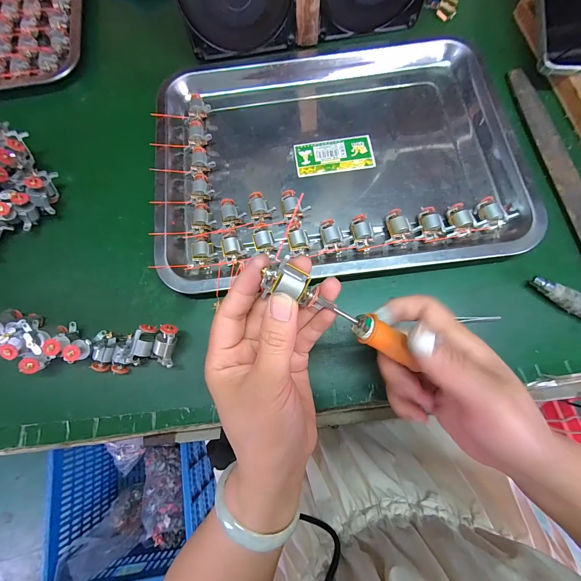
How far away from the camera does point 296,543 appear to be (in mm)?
328

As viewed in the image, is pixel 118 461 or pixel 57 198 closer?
pixel 57 198

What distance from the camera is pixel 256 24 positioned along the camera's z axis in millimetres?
331

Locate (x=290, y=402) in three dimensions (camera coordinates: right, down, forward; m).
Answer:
(0.000, 0.061, 0.160)

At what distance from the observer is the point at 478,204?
278 mm

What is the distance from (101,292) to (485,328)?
0.355 meters

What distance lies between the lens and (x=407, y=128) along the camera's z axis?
0.310 metres

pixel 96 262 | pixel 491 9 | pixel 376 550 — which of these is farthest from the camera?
pixel 491 9

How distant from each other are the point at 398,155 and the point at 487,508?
1.245 ft

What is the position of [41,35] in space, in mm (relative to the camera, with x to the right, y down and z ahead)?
(-312, -320, 367)

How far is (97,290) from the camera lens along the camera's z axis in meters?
0.283

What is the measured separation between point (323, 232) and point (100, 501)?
1044 mm

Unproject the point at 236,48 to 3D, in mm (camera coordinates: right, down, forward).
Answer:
(-63, -285, 345)

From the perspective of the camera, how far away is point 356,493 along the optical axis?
0.332 metres

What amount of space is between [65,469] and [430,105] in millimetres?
1068

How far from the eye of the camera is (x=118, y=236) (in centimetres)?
29.6

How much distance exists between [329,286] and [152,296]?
0.188m

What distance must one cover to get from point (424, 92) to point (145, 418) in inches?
16.92

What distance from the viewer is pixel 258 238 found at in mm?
269

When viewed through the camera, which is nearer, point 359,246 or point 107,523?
point 359,246

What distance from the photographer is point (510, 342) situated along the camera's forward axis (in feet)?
0.819

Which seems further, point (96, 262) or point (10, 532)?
point (10, 532)

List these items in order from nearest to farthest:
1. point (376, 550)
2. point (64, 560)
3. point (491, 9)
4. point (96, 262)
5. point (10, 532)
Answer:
point (376, 550), point (96, 262), point (491, 9), point (64, 560), point (10, 532)
